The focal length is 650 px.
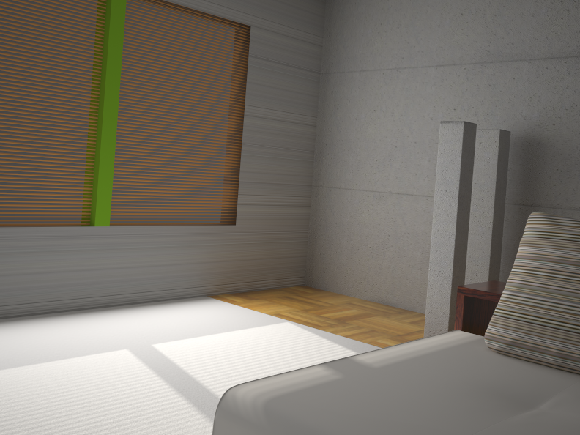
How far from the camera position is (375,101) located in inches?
255

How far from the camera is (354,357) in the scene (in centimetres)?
254

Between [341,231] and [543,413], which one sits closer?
[543,413]

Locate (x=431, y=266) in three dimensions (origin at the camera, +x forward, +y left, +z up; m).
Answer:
(4.98, -1.07, -0.37)

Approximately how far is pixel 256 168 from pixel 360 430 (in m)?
4.72

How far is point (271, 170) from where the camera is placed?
6.55 meters

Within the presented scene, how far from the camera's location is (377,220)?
646 cm

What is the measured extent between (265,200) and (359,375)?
4303 mm

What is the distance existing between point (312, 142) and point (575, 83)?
2.73 metres

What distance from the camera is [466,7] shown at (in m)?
5.80

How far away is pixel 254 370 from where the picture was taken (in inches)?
157

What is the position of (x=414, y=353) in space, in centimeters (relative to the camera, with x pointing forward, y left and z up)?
(268, -50, -55)

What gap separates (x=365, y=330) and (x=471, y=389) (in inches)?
118

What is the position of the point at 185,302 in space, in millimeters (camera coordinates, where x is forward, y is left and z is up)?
(5738, 920, -748)

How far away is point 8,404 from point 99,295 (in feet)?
7.04

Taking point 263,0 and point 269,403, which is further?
point 263,0

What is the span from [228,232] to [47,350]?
2451mm

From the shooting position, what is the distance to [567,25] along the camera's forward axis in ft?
17.1

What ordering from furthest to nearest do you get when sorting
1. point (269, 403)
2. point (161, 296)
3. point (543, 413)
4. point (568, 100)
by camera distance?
point (161, 296)
point (568, 100)
point (543, 413)
point (269, 403)

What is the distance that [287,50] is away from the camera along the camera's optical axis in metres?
6.55

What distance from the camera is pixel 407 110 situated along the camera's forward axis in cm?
622

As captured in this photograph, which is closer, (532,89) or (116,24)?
(116,24)

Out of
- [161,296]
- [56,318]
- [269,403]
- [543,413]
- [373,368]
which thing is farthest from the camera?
[161,296]
